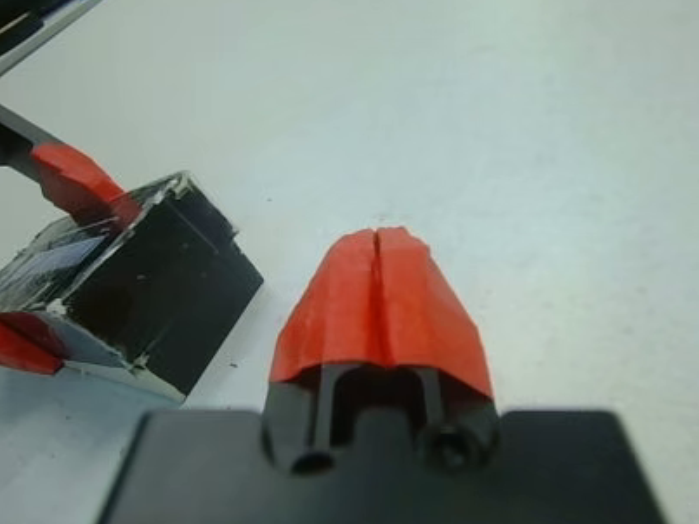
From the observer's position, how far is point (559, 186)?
151 mm

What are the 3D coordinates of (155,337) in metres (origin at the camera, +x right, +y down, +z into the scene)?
(-0.054, 0.021, 0.147)

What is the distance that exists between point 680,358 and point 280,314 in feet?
0.356

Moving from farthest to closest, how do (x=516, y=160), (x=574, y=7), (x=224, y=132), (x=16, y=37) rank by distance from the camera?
(x=16, y=37) > (x=224, y=132) > (x=574, y=7) > (x=516, y=160)

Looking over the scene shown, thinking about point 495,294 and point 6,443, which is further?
point 6,443

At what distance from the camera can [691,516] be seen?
82mm

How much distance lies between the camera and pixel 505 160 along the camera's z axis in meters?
0.170

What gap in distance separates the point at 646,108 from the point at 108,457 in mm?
193

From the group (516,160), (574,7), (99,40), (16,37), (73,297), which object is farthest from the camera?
(16,37)

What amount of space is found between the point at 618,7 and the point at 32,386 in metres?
0.269

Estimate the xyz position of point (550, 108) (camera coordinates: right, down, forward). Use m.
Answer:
(0.070, -0.053, 0.179)

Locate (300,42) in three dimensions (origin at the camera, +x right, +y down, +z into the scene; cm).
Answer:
(-3.0, -13.7, 33.3)

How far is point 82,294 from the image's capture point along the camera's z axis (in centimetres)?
13.3

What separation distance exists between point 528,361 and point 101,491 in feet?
0.393

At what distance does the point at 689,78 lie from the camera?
0.160 m

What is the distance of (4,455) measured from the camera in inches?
6.83

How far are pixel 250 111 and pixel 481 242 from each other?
186 mm

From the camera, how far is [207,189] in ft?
0.813

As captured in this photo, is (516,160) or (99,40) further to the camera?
(99,40)

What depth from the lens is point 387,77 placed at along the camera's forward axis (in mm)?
249

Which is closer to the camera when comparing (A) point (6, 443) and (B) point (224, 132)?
(A) point (6, 443)

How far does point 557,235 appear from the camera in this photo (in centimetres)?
13.8

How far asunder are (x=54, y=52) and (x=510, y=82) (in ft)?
2.285
